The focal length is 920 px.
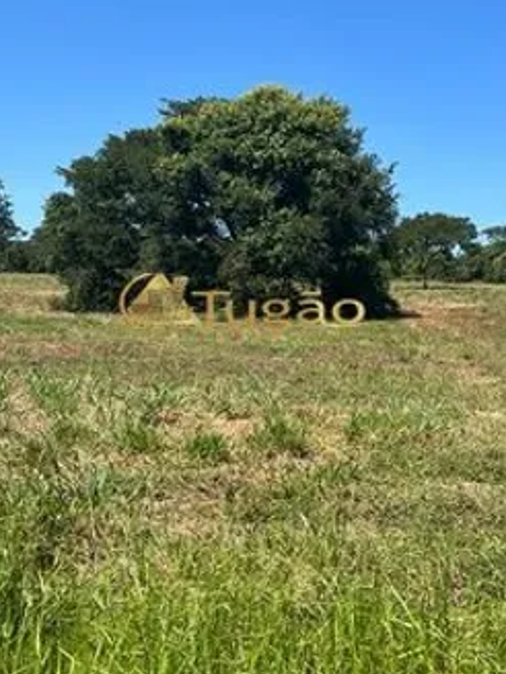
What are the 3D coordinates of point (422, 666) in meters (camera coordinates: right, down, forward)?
(0.49, 0.96, 2.73)

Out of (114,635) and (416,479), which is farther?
(416,479)

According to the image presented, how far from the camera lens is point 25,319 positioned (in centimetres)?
2503

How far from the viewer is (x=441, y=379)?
1386 centimetres

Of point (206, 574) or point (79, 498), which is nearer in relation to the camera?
point (206, 574)

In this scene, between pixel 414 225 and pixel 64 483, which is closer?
pixel 64 483

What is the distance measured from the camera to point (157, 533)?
16.8 feet

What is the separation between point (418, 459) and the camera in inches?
301

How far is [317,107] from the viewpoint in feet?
103

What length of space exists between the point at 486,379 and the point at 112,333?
33.6 feet

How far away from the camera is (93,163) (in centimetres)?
3245

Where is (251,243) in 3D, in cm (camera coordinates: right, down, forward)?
(-4, -299, 2926)

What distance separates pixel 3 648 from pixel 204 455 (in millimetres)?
4792

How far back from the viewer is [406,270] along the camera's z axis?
6227 cm

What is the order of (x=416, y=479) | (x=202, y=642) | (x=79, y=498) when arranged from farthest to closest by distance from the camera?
(x=416, y=479) > (x=79, y=498) > (x=202, y=642)

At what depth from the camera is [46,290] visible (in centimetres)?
3960

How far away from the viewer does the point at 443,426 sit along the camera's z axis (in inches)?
359

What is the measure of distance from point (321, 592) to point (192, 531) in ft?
5.58

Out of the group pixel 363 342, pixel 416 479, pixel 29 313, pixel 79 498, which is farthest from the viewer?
pixel 29 313

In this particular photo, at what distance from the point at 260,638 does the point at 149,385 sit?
919 cm

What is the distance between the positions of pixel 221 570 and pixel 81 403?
5952mm

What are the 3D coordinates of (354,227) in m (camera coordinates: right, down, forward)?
(3.36, -3.65, 30.39)

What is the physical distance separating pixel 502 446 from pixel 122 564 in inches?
208
